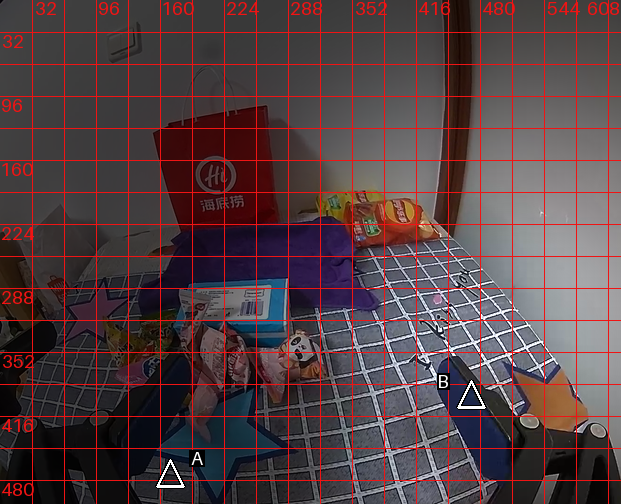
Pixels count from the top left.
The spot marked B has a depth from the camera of 7.4 centimeters.
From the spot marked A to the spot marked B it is 32.4 centimeters.
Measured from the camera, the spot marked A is 22.3 centimeters away.
